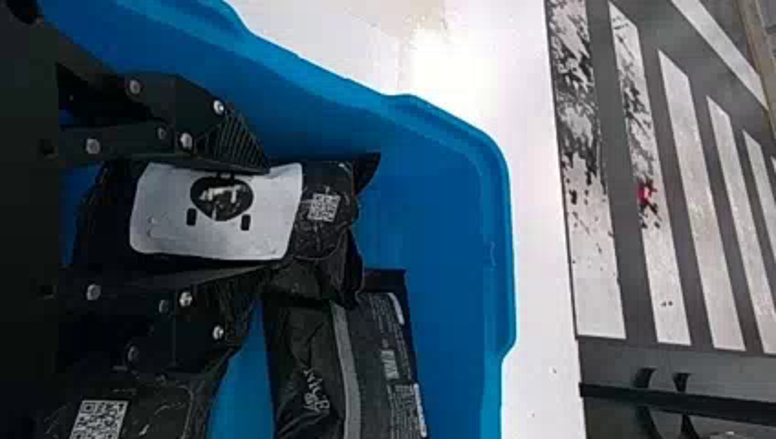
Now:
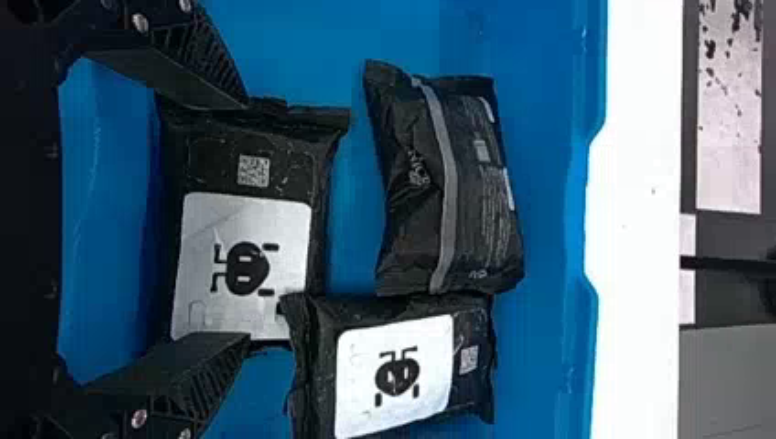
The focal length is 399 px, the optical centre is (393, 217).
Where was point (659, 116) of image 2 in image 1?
[553, 294]
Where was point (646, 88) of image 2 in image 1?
[541, 269]
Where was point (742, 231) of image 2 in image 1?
[614, 355]
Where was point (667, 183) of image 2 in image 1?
[565, 362]
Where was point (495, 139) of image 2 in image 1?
[405, 346]
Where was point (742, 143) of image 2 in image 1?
[605, 276]
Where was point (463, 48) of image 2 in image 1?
[373, 236]
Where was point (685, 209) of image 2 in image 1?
hidden
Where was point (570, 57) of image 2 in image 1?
[479, 268]
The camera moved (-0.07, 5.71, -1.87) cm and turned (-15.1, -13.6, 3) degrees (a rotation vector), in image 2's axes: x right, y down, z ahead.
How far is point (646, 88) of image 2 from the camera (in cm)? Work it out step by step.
Same point in image 1: (541, 269)
Lens distortion: small
With the camera's turn undone = (541, 269) rotated by (15.1, 13.6, -3) degrees = (663, 151)
Shift in y = 151 − 88 = 63 px
Pixels from centre = 151 − 217 = -66 px
Depth = (focal length × move down − pixels from centre × move ahead) / shift = (399 × 5.71 − (-66) × (-1.87)) / 63 = (2278.29 − 123.42) / 63 = 2154.87 / 63 = 34.2 cm
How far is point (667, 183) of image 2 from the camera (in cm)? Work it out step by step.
Same point in image 1: (565, 362)
Lens distortion: small
With the camera's turn undone = (565, 362) rotated by (15.1, 13.6, -3) degrees = (683, 250)
Shift in y = 250 − 183 = 67 px
Pixels from centre = 250 − 217 = 33 px
Depth = (focal length × move down − pixels from centre × move ahead) / shift = (399 × 5.71 − 33 × (-1.87)) / 67 = (2278.29 − (-61.71)) / 67 = 2340 / 67 = 34.9 cm
